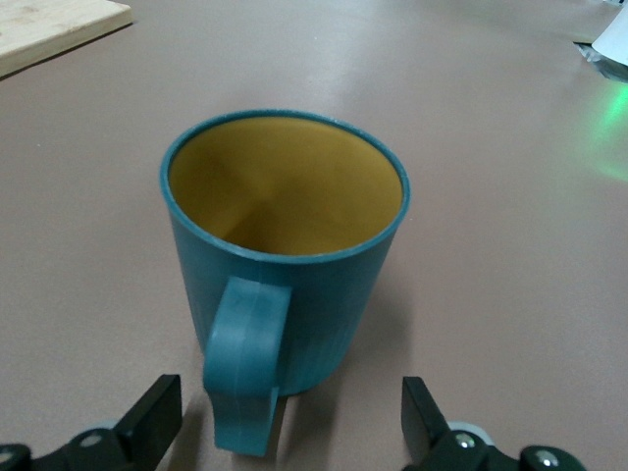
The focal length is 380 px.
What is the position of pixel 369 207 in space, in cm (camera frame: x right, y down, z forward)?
(2.1, -1.3, 15.0)

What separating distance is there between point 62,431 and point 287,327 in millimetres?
101

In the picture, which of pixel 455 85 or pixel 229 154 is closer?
pixel 229 154

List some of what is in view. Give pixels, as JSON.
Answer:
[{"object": "cup", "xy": [286, 255]}]

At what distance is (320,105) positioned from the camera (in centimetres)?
35.6

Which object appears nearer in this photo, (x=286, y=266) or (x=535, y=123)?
(x=286, y=266)

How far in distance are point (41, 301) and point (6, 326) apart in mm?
16

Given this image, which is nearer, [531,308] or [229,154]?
[229,154]

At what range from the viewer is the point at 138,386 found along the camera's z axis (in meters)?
0.157

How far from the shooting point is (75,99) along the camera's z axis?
1.011 feet

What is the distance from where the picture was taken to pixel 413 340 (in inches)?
7.46

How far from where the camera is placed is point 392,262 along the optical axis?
226mm

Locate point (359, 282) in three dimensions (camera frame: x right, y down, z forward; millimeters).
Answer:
(13, 13, 118)

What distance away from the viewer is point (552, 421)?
0.169m

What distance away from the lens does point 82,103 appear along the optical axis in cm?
30.5

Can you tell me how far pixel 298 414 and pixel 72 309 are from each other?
117mm

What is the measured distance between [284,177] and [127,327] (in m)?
0.101

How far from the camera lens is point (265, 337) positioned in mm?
95
